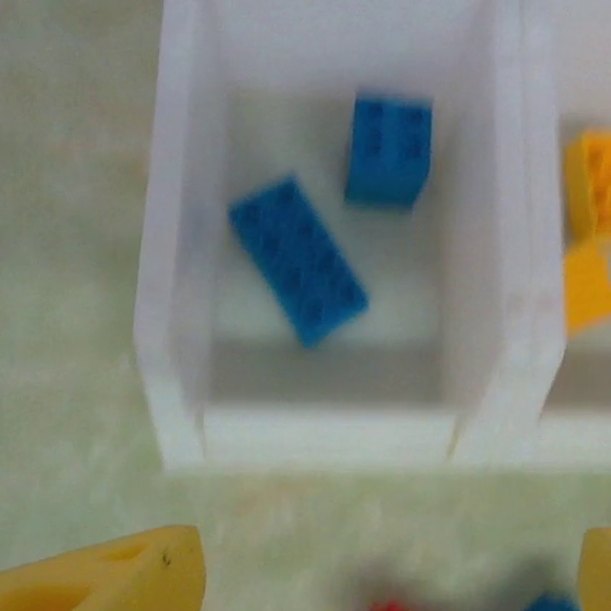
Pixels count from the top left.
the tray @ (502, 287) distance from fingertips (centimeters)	11
